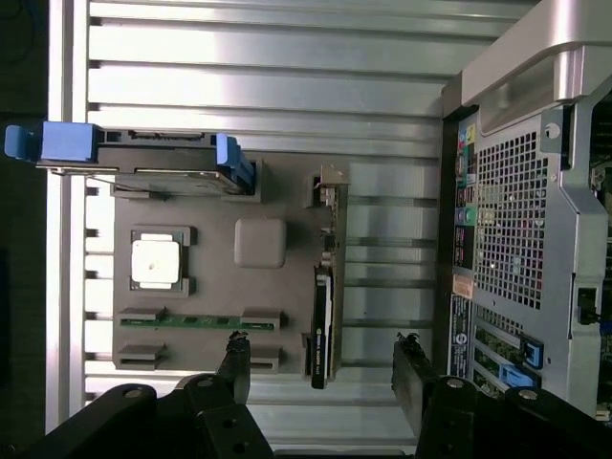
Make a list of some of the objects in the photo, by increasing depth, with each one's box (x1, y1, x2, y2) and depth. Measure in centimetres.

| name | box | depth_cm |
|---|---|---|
| gray motherboard fixture | [434, 0, 612, 415] | 24.0 |
| green RAM stick | [120, 314, 274, 331] | 34.2 |
| gray motherboard fixture | [5, 122, 349, 388] | 35.5 |

